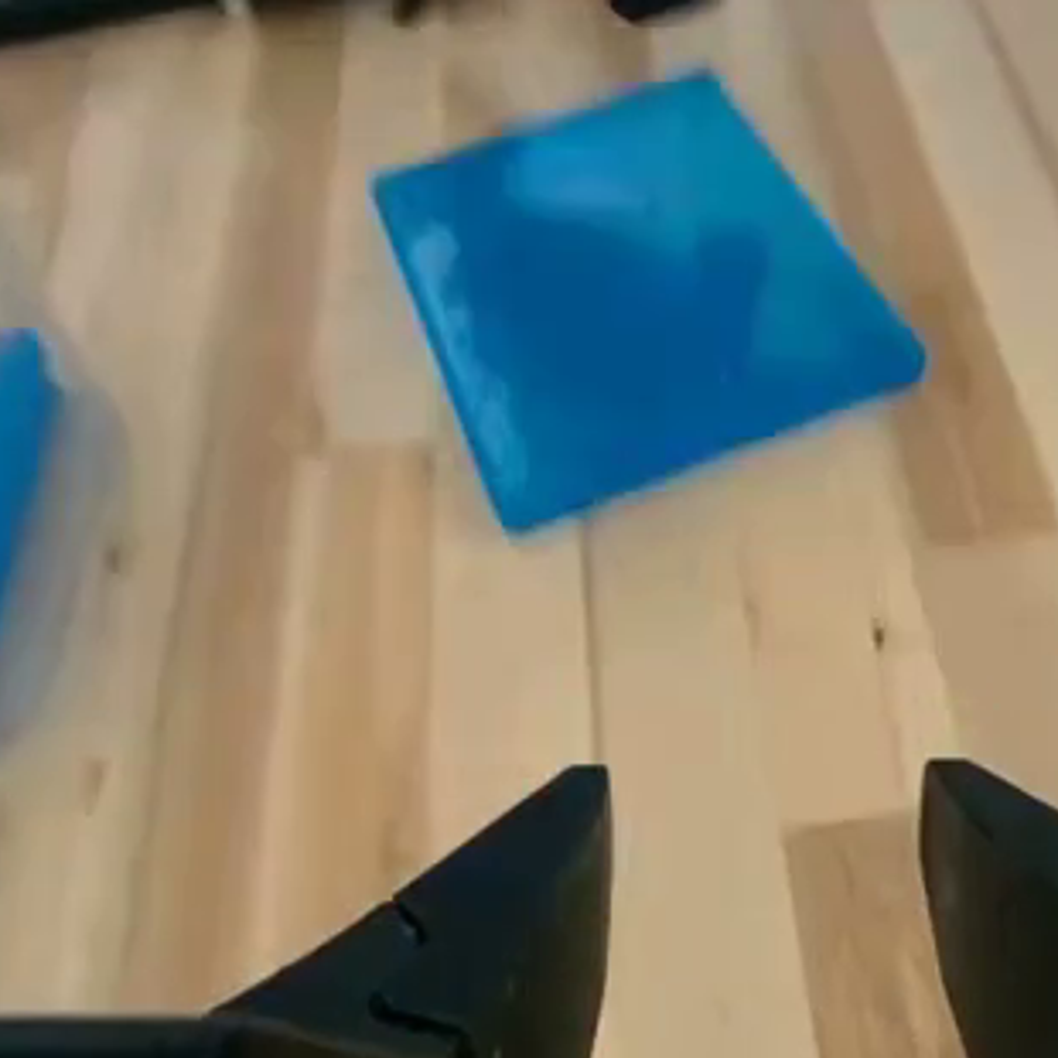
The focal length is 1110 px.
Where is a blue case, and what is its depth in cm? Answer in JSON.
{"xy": [660, 322], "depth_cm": 37.3}
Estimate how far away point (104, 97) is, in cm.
50.4
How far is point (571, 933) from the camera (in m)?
0.085
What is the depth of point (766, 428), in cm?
34.3
